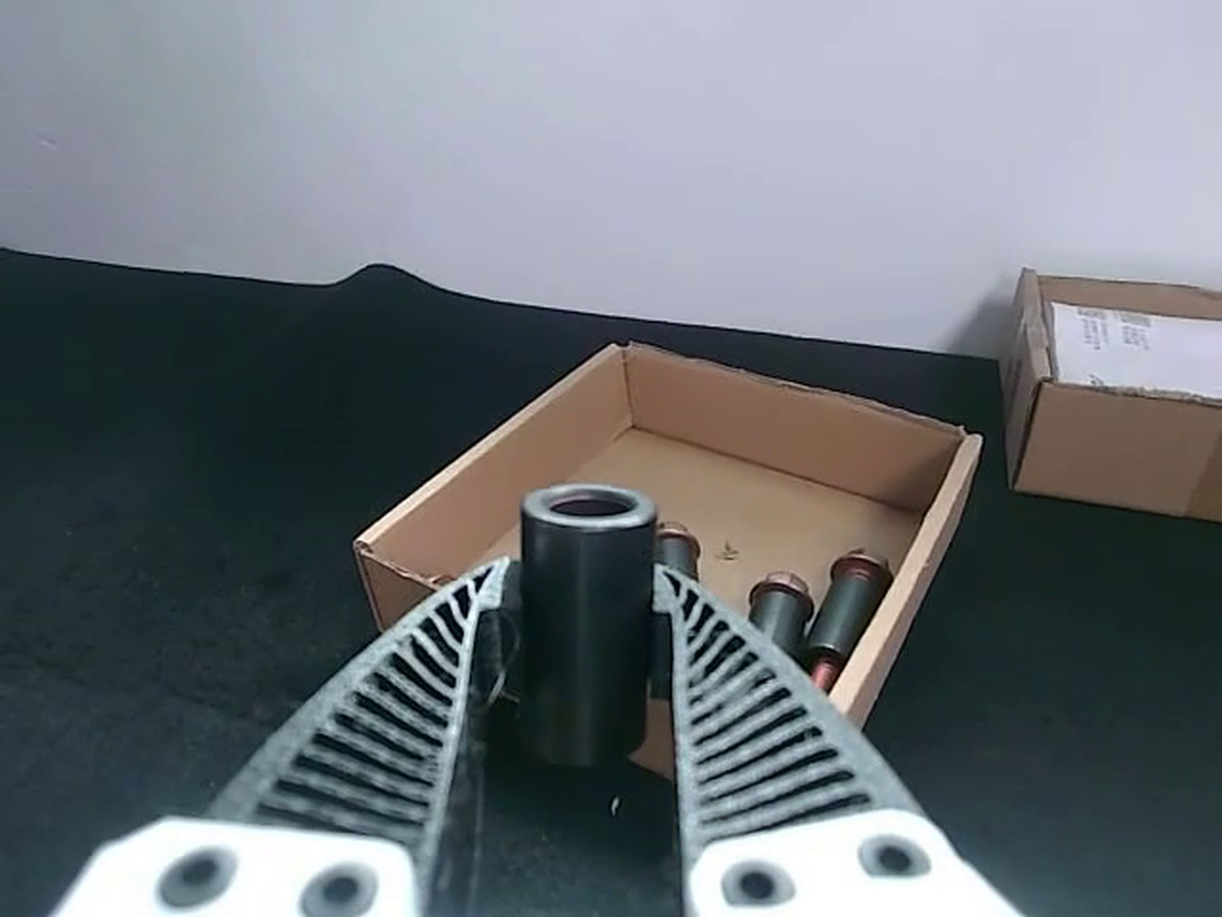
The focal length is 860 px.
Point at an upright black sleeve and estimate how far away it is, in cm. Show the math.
Position in the image: (587, 623)
Edge pixels: (524, 625), (652, 626)
Apparent span = √((652 − 524)² + (626 − 625)²) = 128 px
Physical span ≈ 1.8 cm
Distance = focal length × physical span ÷ apparent span = 860 × 1.8 ÷ 128 = 12.1 cm
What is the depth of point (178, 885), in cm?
7.1
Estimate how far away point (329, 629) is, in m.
0.299
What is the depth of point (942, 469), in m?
0.316
